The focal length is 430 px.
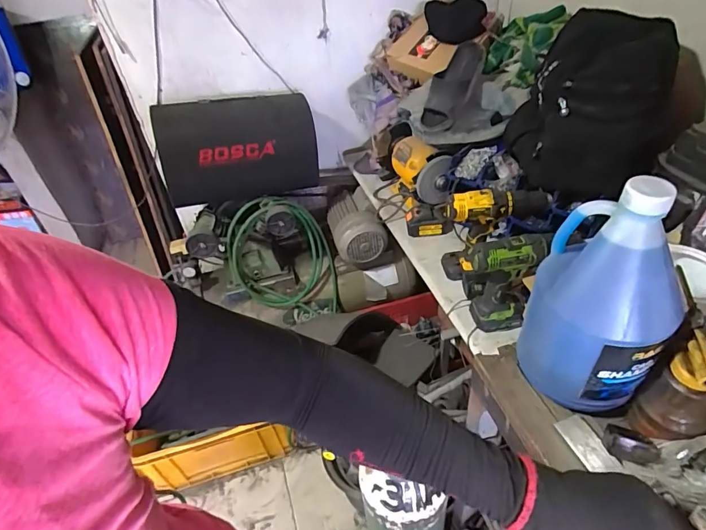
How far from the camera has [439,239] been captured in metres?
1.306

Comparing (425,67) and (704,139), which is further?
(425,67)

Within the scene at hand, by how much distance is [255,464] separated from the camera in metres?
1.582

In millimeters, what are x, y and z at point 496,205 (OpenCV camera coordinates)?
(305, -128, 896)

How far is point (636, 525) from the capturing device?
1.069ft

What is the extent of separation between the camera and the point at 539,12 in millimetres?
1396

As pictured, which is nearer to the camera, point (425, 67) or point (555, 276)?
point (555, 276)

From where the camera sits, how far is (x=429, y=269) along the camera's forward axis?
1.155 metres

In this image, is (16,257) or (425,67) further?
(425,67)

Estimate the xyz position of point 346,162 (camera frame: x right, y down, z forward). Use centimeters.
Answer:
(-2.7, -44.0, 182.9)

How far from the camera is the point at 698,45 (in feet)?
3.293

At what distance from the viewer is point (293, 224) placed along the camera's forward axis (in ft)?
5.068

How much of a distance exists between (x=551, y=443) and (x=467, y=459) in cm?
18.5

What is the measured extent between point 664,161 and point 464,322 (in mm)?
565

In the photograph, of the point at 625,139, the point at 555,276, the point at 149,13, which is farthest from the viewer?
the point at 149,13

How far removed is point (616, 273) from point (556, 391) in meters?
0.170

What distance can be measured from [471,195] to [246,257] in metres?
0.928

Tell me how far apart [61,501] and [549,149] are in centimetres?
109.8

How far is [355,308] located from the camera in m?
1.756

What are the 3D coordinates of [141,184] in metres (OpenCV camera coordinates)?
(-0.852, -0.325, 1.742)

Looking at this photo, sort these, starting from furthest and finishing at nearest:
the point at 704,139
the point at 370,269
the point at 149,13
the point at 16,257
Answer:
the point at 370,269 → the point at 149,13 → the point at 704,139 → the point at 16,257

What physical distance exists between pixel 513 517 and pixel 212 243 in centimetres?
130.8

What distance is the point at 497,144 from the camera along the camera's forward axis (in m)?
1.179
